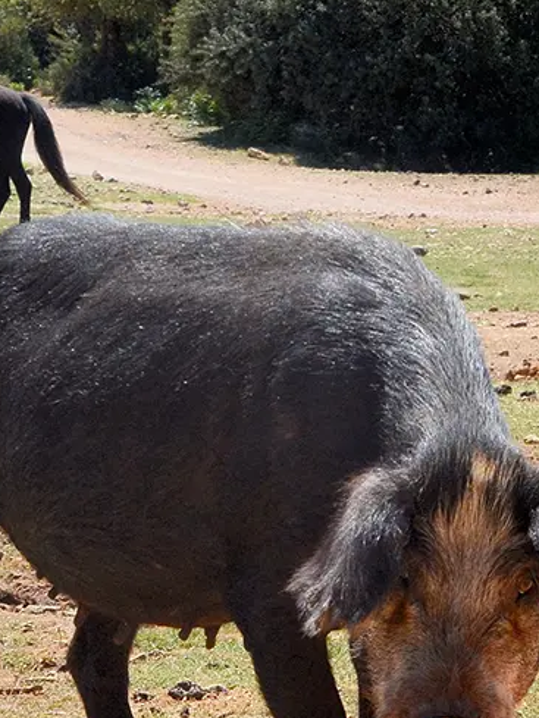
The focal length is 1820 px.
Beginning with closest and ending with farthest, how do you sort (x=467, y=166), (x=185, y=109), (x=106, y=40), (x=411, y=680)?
(x=411, y=680) → (x=467, y=166) → (x=185, y=109) → (x=106, y=40)

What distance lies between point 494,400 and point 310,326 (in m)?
0.53

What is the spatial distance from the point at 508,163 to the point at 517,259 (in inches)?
610

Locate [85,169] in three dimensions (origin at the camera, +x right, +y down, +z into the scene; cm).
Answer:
(-322, -332, 3191)

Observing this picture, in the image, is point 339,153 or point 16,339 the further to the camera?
point 339,153

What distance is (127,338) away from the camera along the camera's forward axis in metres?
5.53

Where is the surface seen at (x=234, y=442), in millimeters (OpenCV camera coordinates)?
(-97, 229, 4988)

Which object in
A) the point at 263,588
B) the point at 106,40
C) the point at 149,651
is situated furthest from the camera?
the point at 106,40

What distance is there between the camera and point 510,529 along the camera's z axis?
4.18 m

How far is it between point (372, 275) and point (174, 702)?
3008mm

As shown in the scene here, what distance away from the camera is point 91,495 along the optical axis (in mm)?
5446

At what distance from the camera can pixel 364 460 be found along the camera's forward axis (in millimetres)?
4649

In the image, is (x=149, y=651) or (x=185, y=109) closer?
(x=149, y=651)

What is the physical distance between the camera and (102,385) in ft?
18.1

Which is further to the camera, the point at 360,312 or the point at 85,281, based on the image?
the point at 85,281

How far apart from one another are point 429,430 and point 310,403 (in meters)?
0.42

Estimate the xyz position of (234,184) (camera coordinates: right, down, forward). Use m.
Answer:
(-0.60, -2.95, 30.83)

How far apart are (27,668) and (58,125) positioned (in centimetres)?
3636

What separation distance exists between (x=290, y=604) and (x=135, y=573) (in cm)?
76

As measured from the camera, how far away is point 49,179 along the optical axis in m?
30.1

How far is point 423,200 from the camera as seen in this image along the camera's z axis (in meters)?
29.0

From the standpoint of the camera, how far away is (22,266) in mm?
6045

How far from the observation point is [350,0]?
37.3 m
